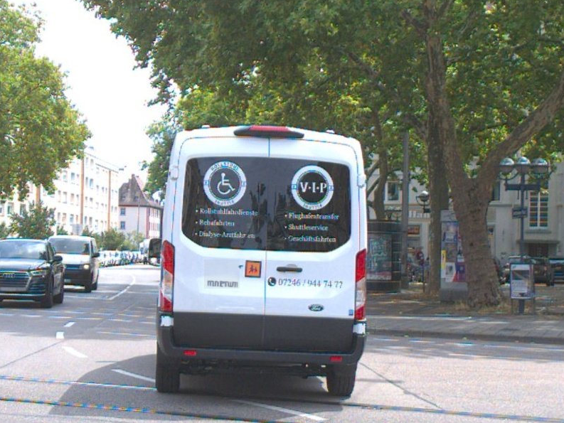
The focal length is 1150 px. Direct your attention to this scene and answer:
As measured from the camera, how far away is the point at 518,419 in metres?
10.2

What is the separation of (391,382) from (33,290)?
15.8 m

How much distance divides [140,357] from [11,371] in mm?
2533

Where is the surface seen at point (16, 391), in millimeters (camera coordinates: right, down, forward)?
(-2640, 1706, 11255)

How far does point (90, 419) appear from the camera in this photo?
9.45 metres

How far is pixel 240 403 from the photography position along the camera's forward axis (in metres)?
10.6

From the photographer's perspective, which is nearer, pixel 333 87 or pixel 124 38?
pixel 124 38

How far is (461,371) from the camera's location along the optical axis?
14732mm

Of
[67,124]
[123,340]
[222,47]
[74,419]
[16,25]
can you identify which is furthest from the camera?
[16,25]

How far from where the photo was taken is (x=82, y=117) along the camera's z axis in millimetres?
75221

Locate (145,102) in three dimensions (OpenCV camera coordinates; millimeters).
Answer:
(-5104, -3898, 42811)

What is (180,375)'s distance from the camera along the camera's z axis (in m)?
10.8

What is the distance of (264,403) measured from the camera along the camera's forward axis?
10683mm

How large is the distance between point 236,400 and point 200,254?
61.2 inches

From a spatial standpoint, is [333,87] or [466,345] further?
[333,87]

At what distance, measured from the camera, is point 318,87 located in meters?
46.0

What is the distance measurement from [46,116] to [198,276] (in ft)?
189

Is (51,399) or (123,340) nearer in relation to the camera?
(51,399)

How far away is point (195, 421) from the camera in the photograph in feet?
31.4

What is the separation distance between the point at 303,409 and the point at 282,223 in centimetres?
163

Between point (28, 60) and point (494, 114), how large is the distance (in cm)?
3709

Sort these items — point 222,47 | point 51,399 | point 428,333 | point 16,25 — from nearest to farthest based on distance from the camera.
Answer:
point 51,399, point 428,333, point 222,47, point 16,25

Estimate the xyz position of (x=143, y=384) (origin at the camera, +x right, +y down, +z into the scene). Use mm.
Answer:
(-1471, 1761, 12120)
